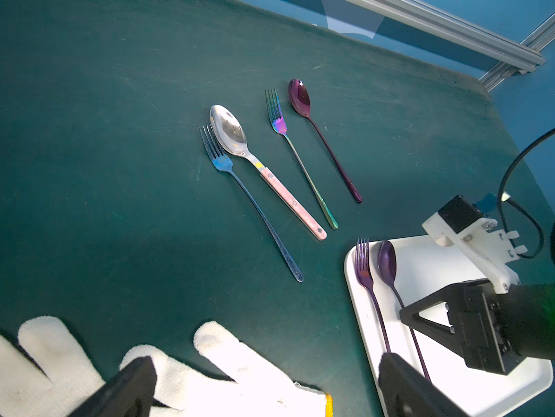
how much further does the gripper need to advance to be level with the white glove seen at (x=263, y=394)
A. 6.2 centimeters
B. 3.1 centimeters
A
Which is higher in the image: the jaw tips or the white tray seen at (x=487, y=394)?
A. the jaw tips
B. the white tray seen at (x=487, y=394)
A
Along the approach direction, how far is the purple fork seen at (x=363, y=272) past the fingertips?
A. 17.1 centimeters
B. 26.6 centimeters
A
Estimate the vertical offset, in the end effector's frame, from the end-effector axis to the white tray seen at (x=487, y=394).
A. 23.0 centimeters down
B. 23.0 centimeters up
A
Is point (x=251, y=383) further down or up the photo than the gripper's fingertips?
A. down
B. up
A
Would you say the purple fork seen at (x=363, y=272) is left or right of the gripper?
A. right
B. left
A
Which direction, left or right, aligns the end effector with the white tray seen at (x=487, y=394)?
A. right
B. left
A
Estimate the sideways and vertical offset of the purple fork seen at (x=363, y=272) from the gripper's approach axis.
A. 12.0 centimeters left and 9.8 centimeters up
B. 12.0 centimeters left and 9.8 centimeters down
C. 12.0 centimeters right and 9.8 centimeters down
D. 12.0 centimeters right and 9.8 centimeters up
C
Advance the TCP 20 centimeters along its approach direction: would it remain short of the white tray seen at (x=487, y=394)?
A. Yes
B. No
B
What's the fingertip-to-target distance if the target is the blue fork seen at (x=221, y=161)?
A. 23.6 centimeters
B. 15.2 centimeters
A
